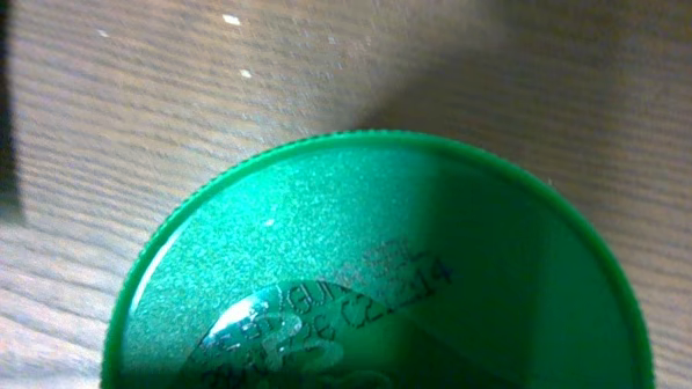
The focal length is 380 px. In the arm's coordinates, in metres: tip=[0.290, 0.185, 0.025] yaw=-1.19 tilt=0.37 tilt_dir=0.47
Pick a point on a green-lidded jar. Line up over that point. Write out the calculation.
Green-lidded jar: at (374, 279)
Spot straight below the gripper: (366, 344)
Offset right in the picture ≈ 0.003 m
Offset up in the picture ≈ 0.023 m
Picture right, in the arm's axes = (cos(yaw), sin(yaw)) = (cos(-1.19), sin(-1.19)) = (0.372, -0.928)
Picture up, in the arm's axes = (-sin(yaw), cos(yaw)) = (0.928, 0.372)
Move = offset right * picture right + offset up * picture up = 0.003 * (0.372, -0.928) + 0.023 * (0.928, 0.372) = (0.022, 0.006) m
Goal = tip + move = (0.290, 0.185) + (0.022, 0.006) = (0.312, 0.191) m
Distance to move = sqrt(0.022^2 + 0.006^2) = 0.023 m
Lined up already (within 0.02 m)? 0.023 >= 0.02, so no
